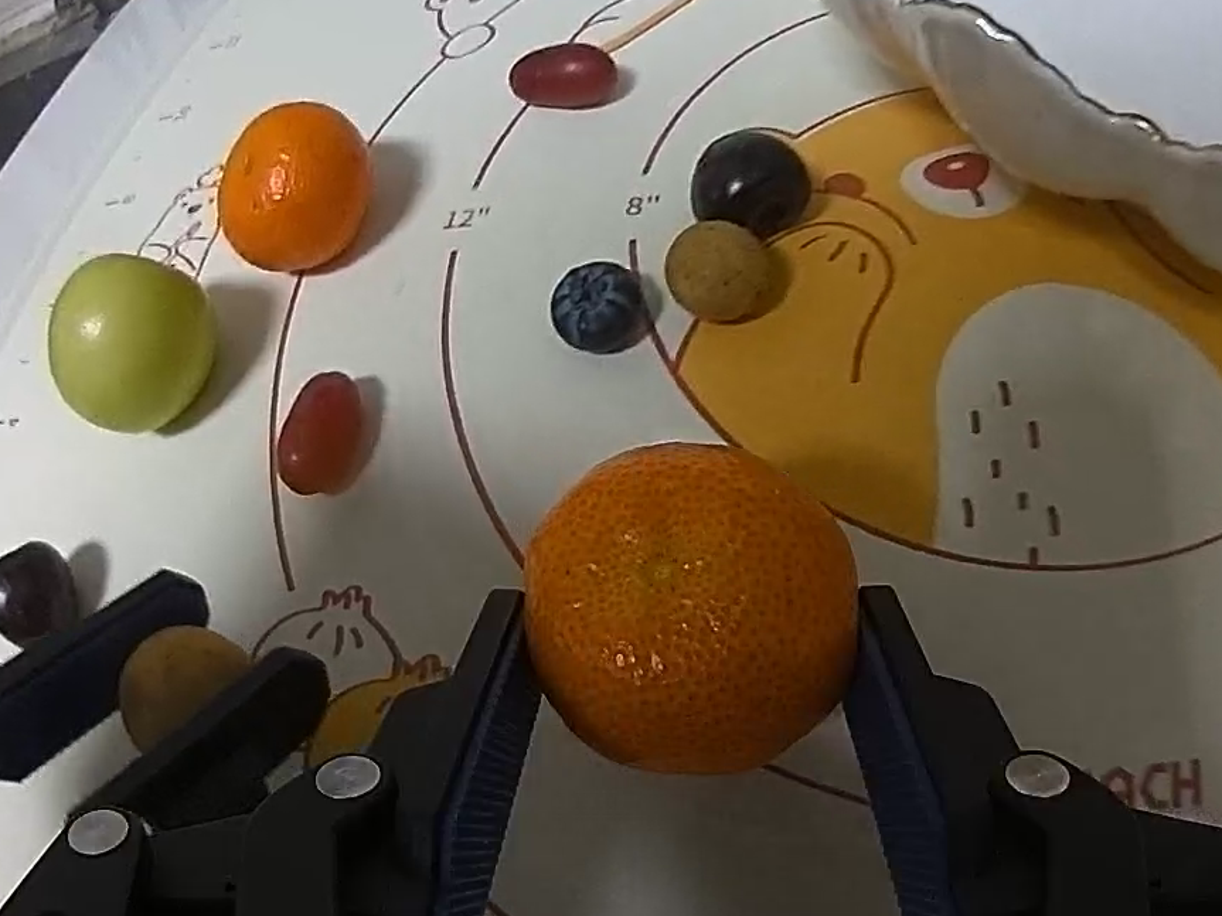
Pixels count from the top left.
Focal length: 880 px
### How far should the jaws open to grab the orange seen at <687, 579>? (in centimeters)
4.2 cm

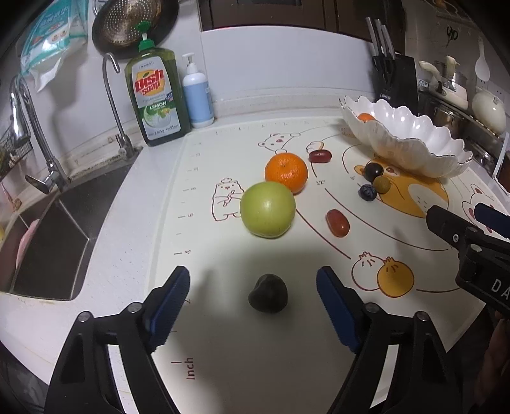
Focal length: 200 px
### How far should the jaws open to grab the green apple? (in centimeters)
4.6 cm

